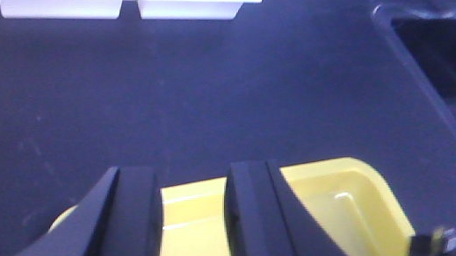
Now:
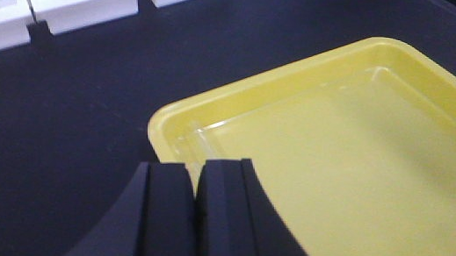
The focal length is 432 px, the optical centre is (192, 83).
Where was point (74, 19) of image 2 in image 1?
[35, 8]
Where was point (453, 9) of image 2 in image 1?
out of view
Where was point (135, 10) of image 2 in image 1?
[115, 16]
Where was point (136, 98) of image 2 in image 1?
[80, 150]
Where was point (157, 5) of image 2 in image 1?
[143, 16]
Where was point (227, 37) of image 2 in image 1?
[210, 89]
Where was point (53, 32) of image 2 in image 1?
[4, 14]
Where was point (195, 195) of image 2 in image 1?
on the gripper
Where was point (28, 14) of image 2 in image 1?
out of view
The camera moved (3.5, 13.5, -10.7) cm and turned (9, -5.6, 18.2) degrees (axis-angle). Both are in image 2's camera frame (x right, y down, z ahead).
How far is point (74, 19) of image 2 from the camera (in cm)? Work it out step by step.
In image 1: (35, 8)
Lens distortion: small
Corrected for the turn = (35, 8) rotated by (-9, 5.6, -18.2) degrees = (77, 121)
Disparity in y = 121 - 19 = 102 px
Pixels from centre = 121 - 83 = 38 px
Depth = (focal length * move down - pixels from centre * move ahead) / disparity = (432 * 13.5 - 38 * (-10.7)) / 102 = (5832 - (-406.6)) / 102 = 6238.6 / 102 = 61.2 cm
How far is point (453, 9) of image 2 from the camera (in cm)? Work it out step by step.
In image 1: out of view, so can't triangulate
Depth by eye ~ 63.0 cm
